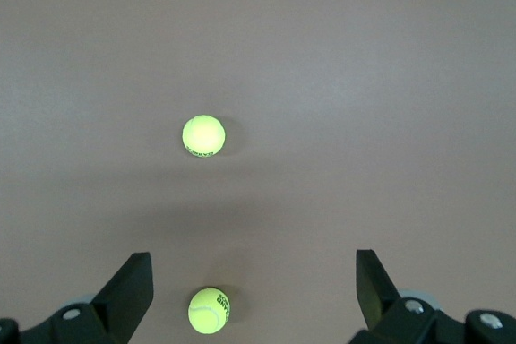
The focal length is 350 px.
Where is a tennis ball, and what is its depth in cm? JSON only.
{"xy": [208, 312], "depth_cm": 54.0}
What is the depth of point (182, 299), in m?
0.599
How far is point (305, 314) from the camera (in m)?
0.604
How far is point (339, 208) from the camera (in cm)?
59.9
